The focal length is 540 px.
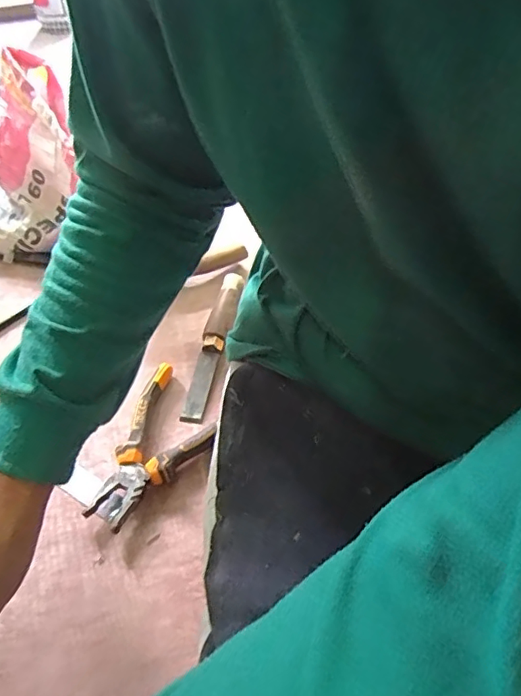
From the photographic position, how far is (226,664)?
0.733ft

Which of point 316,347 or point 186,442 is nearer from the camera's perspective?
point 316,347

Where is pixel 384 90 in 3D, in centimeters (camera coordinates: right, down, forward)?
(4.6, -9.5, 19.9)

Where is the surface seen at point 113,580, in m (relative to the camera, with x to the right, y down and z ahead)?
(-0.127, 0.201, 0.463)

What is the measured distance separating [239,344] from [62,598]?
0.26 m

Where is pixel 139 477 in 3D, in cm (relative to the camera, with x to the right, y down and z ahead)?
(-11.5, 12.2, 50.7)

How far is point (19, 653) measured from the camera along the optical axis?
0.43 metres

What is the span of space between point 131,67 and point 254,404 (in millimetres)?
220

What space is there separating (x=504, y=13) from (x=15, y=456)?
328 millimetres

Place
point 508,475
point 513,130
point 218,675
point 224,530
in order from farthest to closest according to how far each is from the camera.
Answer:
point 224,530 → point 218,675 → point 513,130 → point 508,475

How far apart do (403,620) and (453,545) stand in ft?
0.10

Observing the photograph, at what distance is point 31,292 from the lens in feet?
2.41

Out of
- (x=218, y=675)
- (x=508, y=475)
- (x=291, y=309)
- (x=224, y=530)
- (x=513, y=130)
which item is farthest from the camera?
(x=291, y=309)

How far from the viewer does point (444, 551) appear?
159 mm

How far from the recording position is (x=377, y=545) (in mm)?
184

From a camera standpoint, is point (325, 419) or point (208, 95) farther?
point (325, 419)

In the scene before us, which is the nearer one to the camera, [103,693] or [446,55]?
[446,55]

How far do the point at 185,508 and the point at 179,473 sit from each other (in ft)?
0.12

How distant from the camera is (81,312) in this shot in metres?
0.36

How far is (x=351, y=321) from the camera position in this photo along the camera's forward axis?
0.30 m

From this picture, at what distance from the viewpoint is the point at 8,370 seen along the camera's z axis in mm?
369

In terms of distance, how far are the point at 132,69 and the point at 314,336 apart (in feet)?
0.63

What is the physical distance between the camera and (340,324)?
30.5 cm
